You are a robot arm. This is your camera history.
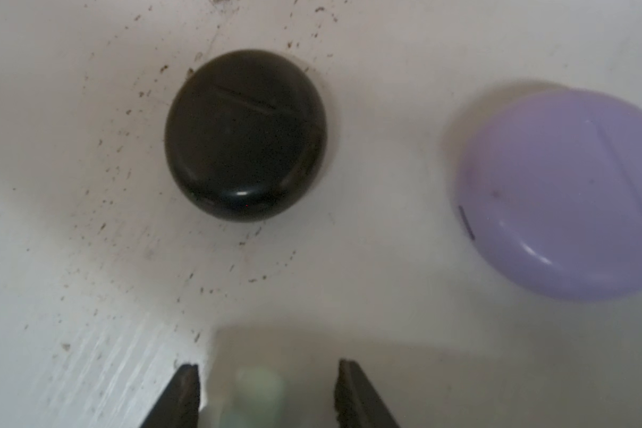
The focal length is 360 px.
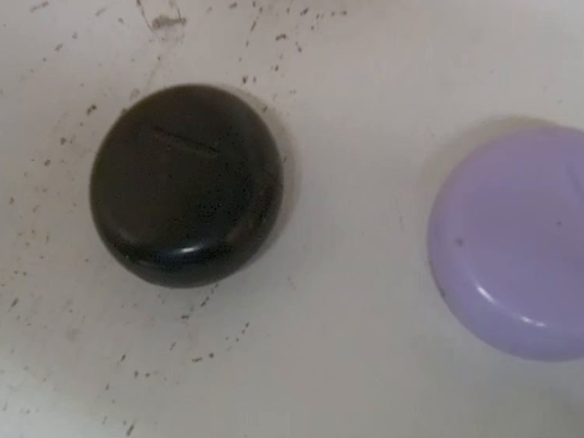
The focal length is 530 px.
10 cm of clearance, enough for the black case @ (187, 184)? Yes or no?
Yes
